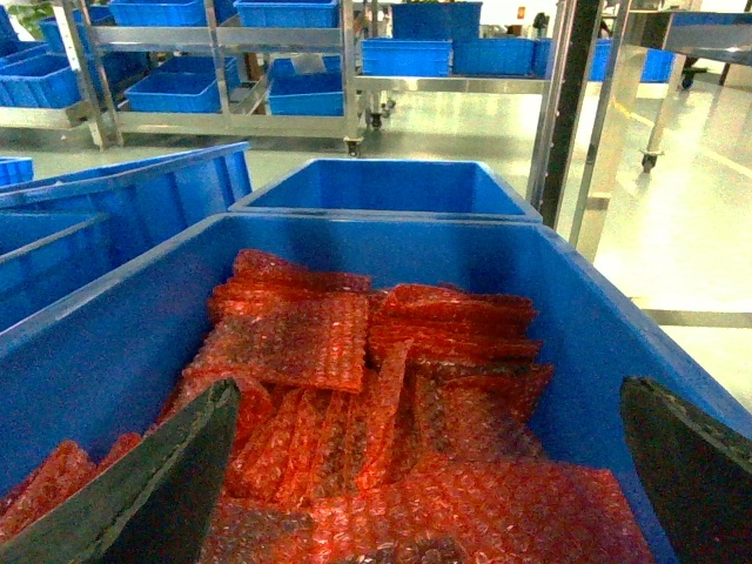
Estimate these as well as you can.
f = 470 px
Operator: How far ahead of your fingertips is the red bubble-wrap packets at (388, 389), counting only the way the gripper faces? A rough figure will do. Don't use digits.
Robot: Seven inches
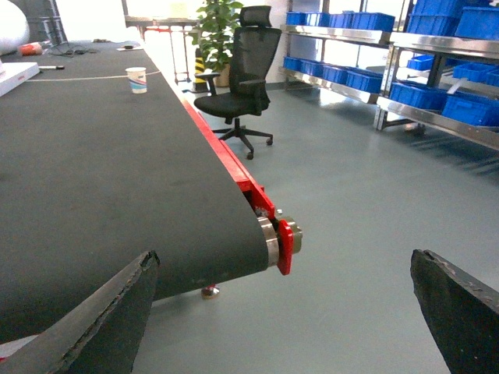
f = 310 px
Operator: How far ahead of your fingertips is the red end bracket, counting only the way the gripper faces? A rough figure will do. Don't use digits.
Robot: Twelve inches
